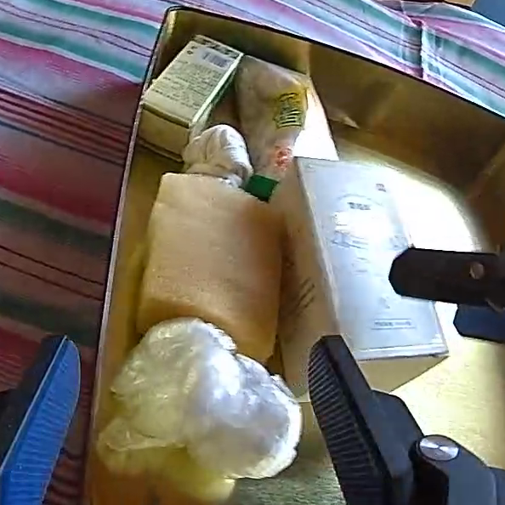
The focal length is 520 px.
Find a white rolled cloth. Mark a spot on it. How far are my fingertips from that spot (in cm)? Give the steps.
Where the fingertips would meet: pixel (191, 341), depth ≈ 13.1 cm
White rolled cloth: pixel (222, 153), depth ≈ 25.0 cm
Ahead = object depth - fingertip depth = 25.0 - 13.1 = 11.9 cm
Right of the fingertips ≈ 1.5 cm
Down from the fingertips ≈ -6.0 cm
Straight-line distance = √(ahead² + right² + down²) = √(11.9² + 1.5² + (-6.0)²) = 13.4 cm
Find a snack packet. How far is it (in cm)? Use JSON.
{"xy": [277, 115], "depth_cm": 27.8}
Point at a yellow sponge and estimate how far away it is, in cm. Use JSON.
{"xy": [209, 268], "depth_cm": 19.8}
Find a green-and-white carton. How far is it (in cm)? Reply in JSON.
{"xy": [192, 85], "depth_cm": 26.9}
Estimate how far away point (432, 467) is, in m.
0.069
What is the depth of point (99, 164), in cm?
26.9
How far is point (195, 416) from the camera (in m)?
0.161
